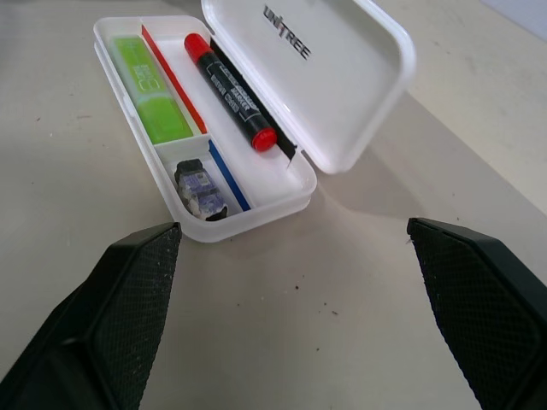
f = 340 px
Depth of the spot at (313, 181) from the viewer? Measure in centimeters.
20.0 centimeters.
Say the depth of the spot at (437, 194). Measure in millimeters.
240 millimeters.
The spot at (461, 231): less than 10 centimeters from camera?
Yep.
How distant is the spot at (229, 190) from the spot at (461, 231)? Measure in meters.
0.136 meters.
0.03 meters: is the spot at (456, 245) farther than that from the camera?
Yep.
